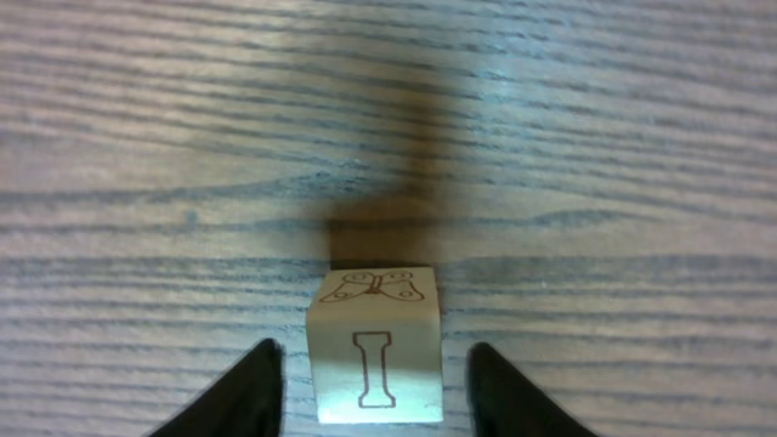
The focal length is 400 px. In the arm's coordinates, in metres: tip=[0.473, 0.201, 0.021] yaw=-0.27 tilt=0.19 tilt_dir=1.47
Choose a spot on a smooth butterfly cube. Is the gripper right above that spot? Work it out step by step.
Smooth butterfly cube: pixel (373, 315)
Spot straight below the gripper: (384, 361)
Error right in the image ≈ -0.002 m
Error up in the image ≈ 0.015 m
Image right, in the arm's axes = (cos(yaw), sin(yaw)) = (cos(-0.27), sin(-0.27)) = (0.964, -0.267)
Image up, in the arm's axes = (-sin(yaw), cos(yaw)) = (0.267, 0.964)
Move = error right × image right + error up × image up = -0.002 × (0.964, -0.267) + 0.015 × (0.267, 0.964) = (0.002, 0.015) m
New position = tip + move = (0.473, 0.201) + (0.002, 0.015) = (0.475, 0.216) m
Distance to move = √(0.002² + 0.015²) = 0.015 m
Lined up (within 0.02 m)? 0.015 < 0.02, so yes
